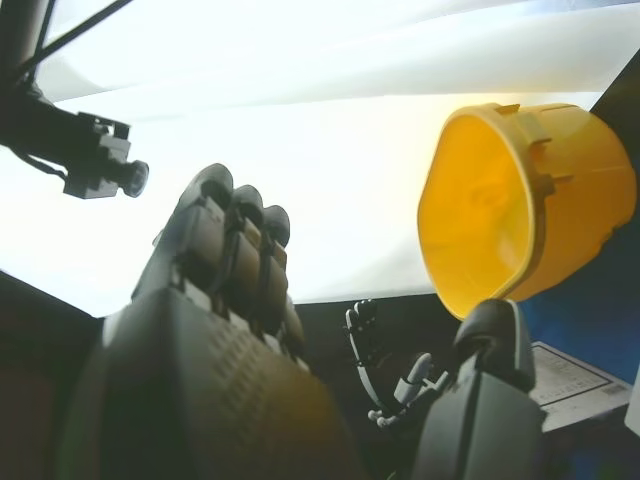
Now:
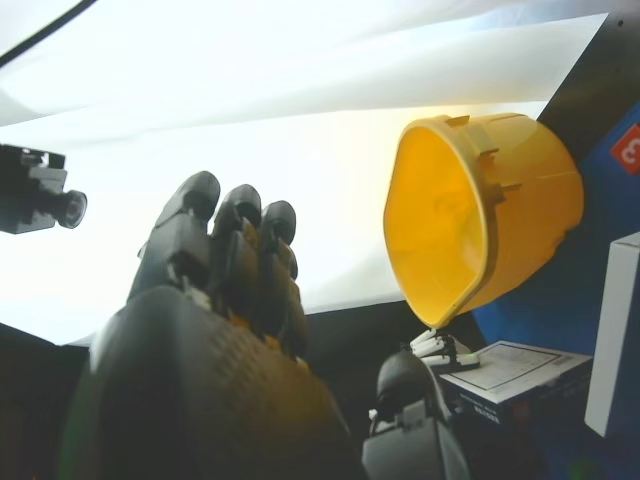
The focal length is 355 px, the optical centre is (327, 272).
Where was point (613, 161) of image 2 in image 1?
out of view
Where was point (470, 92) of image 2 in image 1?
[522, 80]
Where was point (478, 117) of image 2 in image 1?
[528, 106]
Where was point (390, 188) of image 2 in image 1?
[427, 179]
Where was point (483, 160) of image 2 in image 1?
[534, 150]
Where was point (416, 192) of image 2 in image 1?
[454, 184]
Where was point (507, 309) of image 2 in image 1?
[541, 307]
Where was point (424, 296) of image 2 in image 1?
[456, 290]
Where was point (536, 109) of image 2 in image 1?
[589, 100]
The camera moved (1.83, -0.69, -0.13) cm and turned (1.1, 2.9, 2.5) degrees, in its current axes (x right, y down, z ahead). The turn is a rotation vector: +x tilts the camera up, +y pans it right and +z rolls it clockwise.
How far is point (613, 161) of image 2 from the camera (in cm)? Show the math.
Match in image 1: out of view, so can't triangulate
Estimated depth ≈ 26.8 cm
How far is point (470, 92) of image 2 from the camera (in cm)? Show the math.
Match in image 1: (522, 80)
Lens distortion: too large to triangulate
Estimated depth ≈ 29.3 cm
